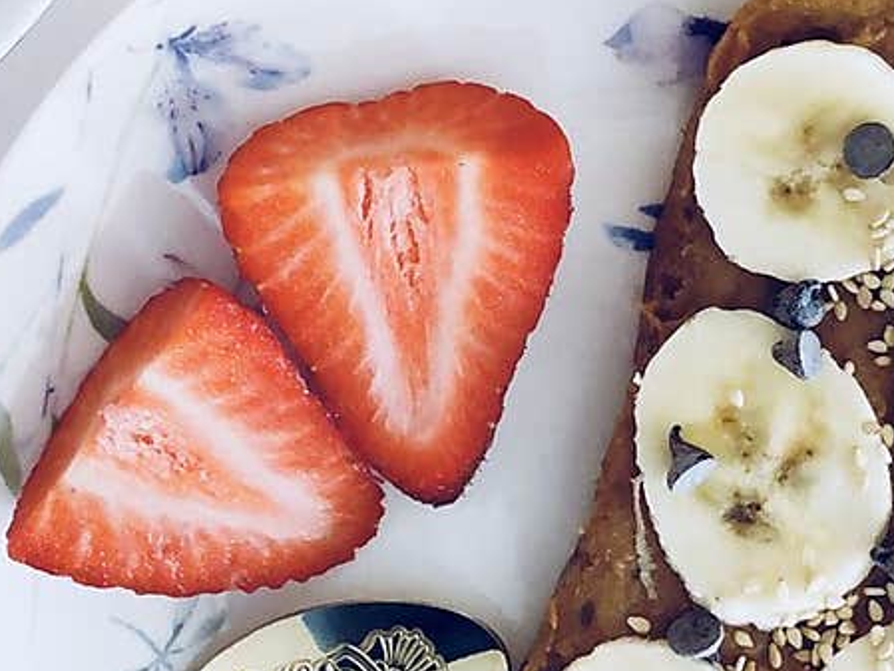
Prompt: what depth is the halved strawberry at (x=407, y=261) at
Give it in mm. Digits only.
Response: 376

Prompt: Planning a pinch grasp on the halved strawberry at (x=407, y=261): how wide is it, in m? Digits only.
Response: 0.038

